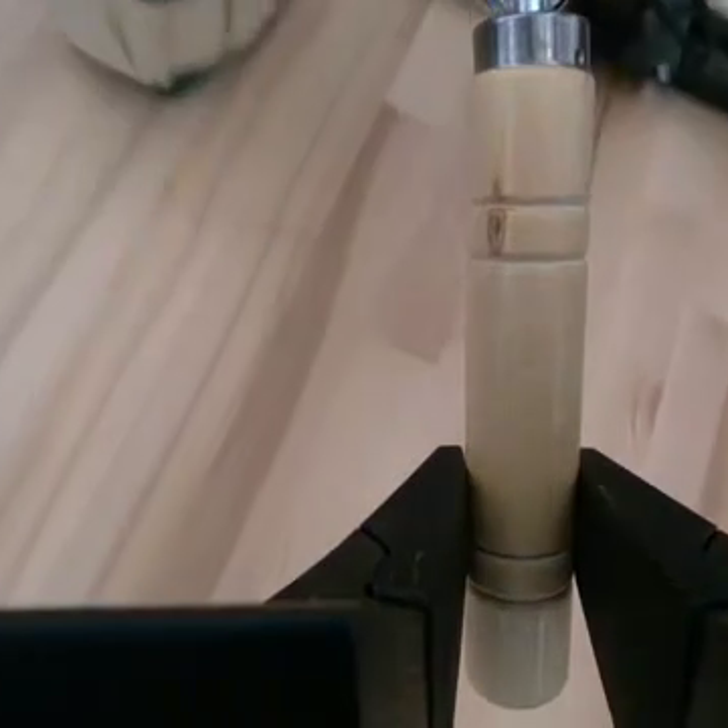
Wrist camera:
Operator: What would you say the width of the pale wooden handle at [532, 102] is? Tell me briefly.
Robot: Roughly 1.6 cm.
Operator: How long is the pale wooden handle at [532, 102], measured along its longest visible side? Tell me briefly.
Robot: Somewhere around 7.3 cm.
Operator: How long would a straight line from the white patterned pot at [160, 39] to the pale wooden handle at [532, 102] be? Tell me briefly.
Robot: Looks like 32.8 cm.
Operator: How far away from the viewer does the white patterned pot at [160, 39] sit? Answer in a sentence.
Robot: It's roughly 33.3 cm from the lens.
